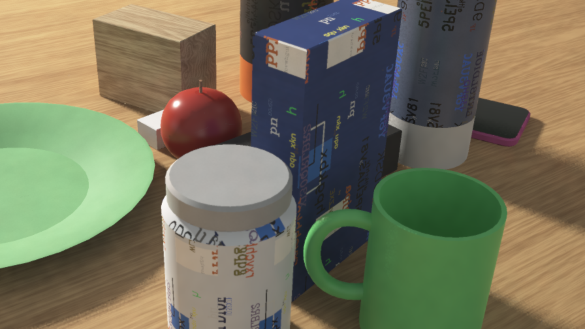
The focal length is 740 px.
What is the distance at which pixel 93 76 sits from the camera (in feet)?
2.459

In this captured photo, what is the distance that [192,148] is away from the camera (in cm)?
57.2

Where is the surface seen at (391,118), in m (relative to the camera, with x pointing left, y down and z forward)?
(-0.083, -0.038, 0.615)

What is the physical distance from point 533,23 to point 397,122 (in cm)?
43.5

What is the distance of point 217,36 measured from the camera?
0.862 m

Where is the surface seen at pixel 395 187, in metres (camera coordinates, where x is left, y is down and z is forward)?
(-0.061, 0.014, 0.434)

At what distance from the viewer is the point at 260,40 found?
0.396m

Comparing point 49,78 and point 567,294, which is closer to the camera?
point 567,294

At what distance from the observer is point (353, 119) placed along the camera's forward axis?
444 millimetres

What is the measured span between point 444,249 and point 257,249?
9.6 cm

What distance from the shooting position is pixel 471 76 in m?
0.579

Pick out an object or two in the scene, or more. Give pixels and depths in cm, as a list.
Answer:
- box [326, 114]: 41.7 cm
- mug [416, 261]: 38.6 cm
- jar [228, 239]: 35.9 cm
- block [152, 55]: 65.5 cm

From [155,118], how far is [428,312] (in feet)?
1.060

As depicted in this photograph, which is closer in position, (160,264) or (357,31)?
(357,31)

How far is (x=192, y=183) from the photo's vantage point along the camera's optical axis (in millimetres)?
369

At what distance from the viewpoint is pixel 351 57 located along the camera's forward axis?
41.7cm

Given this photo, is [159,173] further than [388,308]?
Yes

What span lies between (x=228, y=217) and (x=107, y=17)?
1.266 feet
